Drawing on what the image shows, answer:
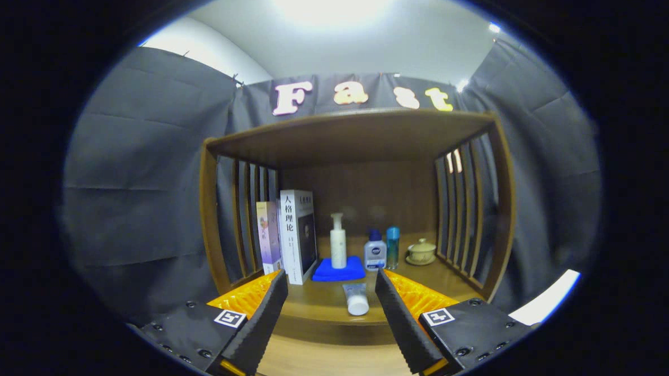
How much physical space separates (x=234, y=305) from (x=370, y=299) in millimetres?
318

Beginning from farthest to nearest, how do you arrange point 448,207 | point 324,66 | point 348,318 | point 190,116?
point 324,66 → point 190,116 → point 448,207 → point 348,318

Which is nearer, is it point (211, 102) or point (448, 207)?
point (448, 207)

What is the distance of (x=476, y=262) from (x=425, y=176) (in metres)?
0.35

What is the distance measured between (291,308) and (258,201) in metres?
0.33

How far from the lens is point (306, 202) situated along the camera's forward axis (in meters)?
0.49

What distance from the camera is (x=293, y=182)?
630 mm

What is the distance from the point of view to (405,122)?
28.5cm

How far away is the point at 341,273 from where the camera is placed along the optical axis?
411 mm

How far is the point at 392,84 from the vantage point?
1130 millimetres

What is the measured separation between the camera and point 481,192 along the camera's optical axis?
0.957 ft

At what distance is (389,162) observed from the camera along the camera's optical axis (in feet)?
1.89

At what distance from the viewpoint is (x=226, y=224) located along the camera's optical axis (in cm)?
83.1

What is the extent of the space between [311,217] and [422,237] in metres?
0.36

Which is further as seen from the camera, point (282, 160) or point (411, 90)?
point (411, 90)

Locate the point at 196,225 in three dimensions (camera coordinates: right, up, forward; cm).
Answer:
(-68.2, -19.8, 71.2)

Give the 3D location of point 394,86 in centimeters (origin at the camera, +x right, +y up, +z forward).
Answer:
(43.8, 87.5, 112.4)

